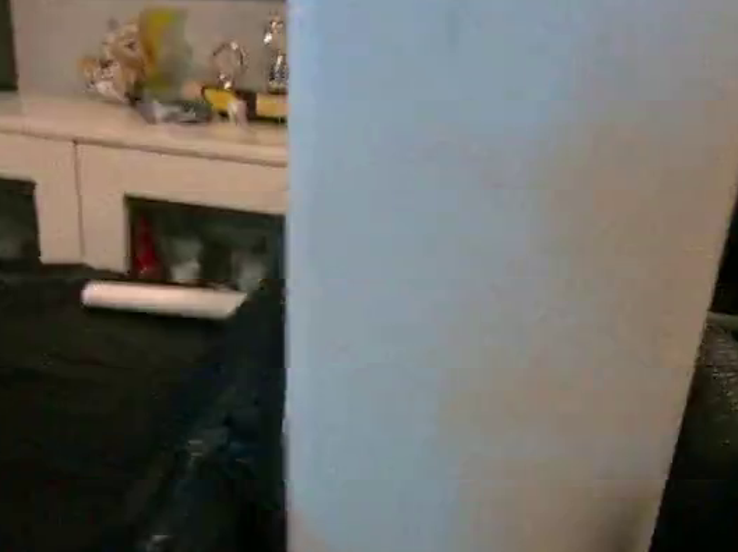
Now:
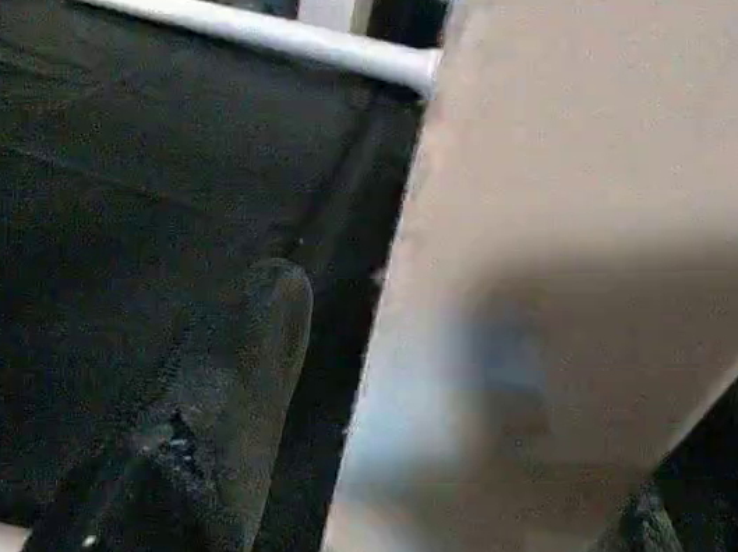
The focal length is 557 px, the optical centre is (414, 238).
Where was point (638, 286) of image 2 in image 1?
out of view
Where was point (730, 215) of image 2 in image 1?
out of view
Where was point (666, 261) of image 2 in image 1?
out of view
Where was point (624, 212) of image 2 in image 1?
out of view
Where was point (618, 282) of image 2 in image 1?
out of view
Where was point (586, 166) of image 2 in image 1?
out of view
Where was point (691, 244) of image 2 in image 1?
out of view
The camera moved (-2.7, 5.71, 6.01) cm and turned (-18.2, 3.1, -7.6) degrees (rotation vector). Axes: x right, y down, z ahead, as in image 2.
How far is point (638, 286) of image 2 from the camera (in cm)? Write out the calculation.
Match in image 1: out of view, so can't triangulate
Depth by eye ≈ 5.5 cm
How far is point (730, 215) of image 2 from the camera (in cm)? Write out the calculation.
Match in image 1: out of view, so can't triangulate
Depth by eye ≈ 5.0 cm
